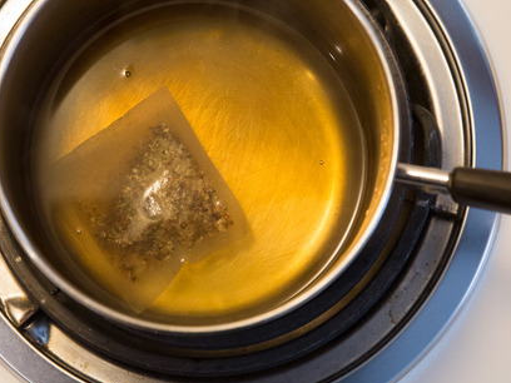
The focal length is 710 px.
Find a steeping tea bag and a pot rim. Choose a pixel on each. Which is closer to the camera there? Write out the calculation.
Steeping tea bag: at (143, 203), depth ≈ 29.3 cm
Pot rim: at (380, 175), depth ≈ 25.2 cm
Compare the depths: 25.2 < 29.3
Closer: pot rim
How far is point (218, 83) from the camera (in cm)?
30.1
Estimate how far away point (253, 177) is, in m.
0.29
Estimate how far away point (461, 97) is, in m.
0.26
